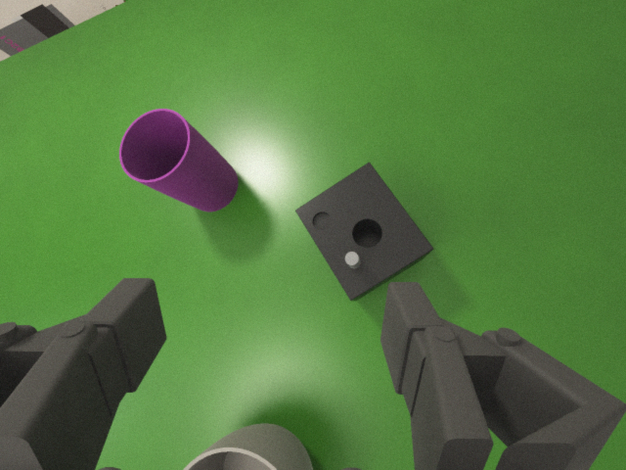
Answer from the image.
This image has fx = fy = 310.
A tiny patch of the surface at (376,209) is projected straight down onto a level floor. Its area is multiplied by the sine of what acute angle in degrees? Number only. 90
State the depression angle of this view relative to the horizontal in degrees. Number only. 73
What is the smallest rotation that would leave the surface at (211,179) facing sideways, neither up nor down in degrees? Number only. 2
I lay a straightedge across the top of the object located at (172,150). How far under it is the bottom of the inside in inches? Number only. 3
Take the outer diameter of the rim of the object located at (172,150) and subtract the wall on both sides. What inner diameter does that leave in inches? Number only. 2
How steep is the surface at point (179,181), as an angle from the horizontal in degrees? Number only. 89
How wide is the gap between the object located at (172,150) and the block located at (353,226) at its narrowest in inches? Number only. 3
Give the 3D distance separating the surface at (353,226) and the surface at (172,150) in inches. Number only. 8
